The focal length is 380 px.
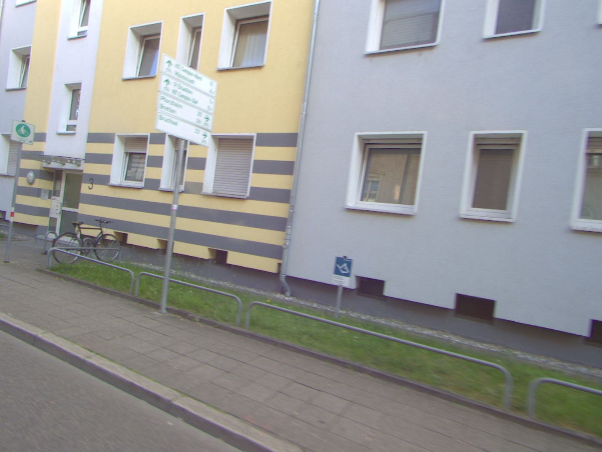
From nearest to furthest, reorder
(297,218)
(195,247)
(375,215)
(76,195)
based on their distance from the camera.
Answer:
(375,215)
(297,218)
(195,247)
(76,195)

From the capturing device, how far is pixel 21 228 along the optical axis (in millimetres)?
11777

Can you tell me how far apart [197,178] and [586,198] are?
23.9 feet

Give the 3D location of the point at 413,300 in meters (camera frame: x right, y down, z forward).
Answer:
(1.87, 1.21, 6.38)

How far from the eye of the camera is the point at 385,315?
263 inches

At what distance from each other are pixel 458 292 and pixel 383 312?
1.30m

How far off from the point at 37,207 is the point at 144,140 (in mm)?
4604

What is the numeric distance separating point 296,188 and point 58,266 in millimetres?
5524

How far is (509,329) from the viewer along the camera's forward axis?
5876mm

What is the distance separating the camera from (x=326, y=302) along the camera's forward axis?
7.27 metres

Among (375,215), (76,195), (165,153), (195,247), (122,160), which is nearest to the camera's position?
(375,215)

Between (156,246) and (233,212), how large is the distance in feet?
7.87

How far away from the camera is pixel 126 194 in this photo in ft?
31.6

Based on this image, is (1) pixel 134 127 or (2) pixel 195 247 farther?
(1) pixel 134 127

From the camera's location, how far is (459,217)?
6.17m

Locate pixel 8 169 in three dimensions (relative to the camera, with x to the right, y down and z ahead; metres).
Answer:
(-10.12, -1.89, 12.54)

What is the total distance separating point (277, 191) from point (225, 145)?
1967 mm

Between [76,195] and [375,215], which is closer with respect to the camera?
[375,215]

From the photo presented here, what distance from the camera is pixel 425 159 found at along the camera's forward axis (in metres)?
6.50

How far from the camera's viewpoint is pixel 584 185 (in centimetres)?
573

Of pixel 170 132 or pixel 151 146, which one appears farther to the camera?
pixel 151 146

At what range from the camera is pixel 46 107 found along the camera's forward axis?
1137cm

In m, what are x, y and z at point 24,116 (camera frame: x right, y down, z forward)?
(-8.92, -3.41, 11.80)
